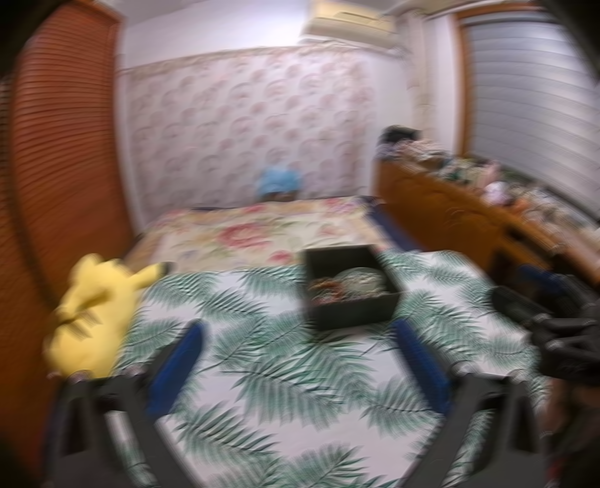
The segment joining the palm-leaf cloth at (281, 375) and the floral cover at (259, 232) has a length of 100 centimeters.
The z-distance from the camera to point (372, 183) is 227 centimeters.
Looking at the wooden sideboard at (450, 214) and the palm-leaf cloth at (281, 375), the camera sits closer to the palm-leaf cloth.
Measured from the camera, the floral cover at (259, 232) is 119 centimeters away.
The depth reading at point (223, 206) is 209 centimeters.
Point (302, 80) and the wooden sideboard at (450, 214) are 166 centimeters apart.
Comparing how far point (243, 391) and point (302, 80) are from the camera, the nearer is point (243, 391).
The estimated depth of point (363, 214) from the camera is 139 centimeters.
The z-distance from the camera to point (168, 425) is 18 centimeters.
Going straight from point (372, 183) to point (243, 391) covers 238 centimeters.
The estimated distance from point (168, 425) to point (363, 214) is 140 centimeters.
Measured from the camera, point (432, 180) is 142 centimeters away.
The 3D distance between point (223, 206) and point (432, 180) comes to 182 centimeters.
